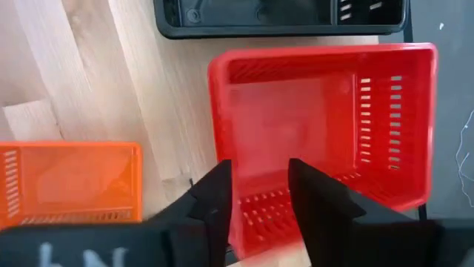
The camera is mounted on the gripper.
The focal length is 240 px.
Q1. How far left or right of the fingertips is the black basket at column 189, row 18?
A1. Left: 6.7 cm

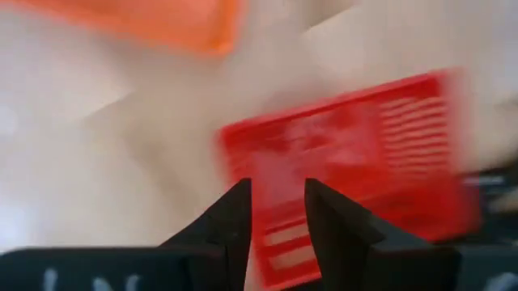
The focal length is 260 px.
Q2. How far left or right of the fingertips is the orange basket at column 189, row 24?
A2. Left: 6.1 cm

